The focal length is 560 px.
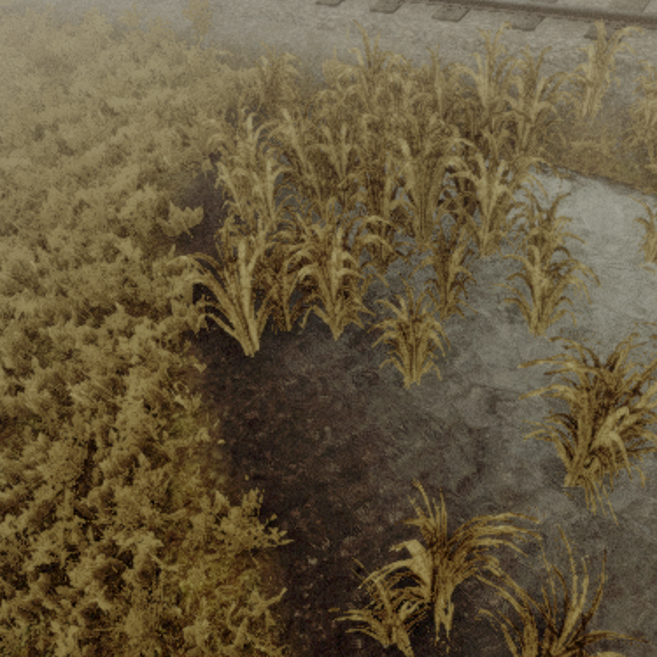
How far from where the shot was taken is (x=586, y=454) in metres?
4.85

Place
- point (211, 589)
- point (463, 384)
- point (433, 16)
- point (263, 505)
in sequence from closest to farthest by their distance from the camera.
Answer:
point (211, 589) < point (263, 505) < point (463, 384) < point (433, 16)

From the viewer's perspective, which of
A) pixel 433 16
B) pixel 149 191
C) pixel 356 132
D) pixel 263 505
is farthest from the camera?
pixel 433 16

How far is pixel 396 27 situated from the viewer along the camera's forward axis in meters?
9.30

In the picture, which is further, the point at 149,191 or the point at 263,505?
the point at 149,191

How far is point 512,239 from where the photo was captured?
712cm

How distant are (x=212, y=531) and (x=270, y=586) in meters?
0.67

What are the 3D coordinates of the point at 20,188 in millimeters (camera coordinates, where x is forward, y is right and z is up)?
(8142, -4873, 2208)

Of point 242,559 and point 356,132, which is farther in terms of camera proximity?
point 356,132

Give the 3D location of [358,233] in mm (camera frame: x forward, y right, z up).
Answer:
(5456, 269, 950)

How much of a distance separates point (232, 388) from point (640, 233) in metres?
5.11

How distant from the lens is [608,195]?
738cm

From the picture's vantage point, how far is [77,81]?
10449 millimetres

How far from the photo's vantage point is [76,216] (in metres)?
7.79

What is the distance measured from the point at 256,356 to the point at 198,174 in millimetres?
3697

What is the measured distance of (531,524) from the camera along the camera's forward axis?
519 cm

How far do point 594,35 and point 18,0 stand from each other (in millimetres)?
14281

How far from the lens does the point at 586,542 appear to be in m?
5.09

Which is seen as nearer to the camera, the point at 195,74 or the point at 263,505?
the point at 263,505

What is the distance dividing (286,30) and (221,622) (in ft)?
31.4

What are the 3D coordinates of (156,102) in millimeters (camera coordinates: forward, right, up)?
(9251, -3068, 4034)

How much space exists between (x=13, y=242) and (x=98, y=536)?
4892mm

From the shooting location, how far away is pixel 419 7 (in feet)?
31.3
